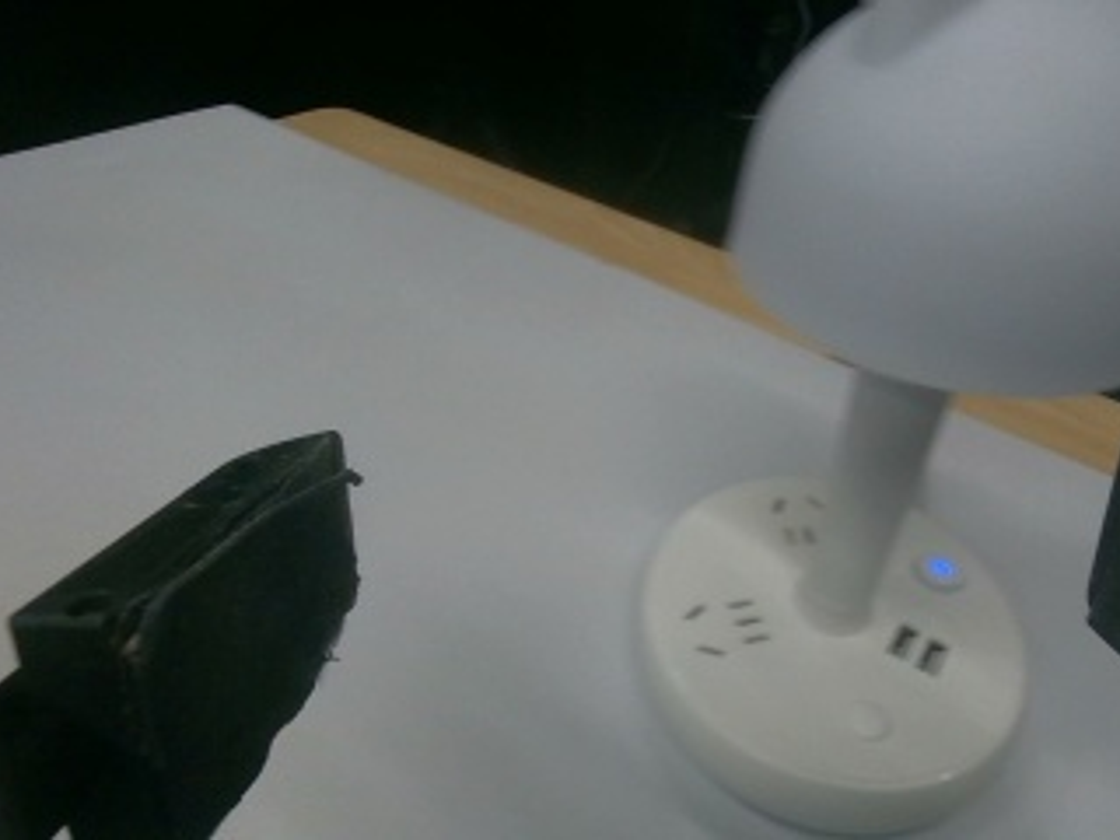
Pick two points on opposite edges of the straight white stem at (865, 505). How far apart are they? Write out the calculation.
Actual span ≈ 1.8 cm
Endpoints: (829, 494), (899, 517)
Span in pixels = √((899 - 829)² + (517 - 494)²) = 74 px
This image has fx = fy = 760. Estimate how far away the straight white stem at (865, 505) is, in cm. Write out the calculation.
Depth = focal length × actual span / span in pixels = 760 × 1.8 / 74 = 18.5 cm
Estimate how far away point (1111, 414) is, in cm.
40.4
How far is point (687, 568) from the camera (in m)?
0.24
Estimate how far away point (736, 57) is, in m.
1.75
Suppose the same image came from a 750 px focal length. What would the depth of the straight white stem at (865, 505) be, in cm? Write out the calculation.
Depth = focal length × actual span / span in pixels = 750 × 1.8 / 74 = 18.2 cm
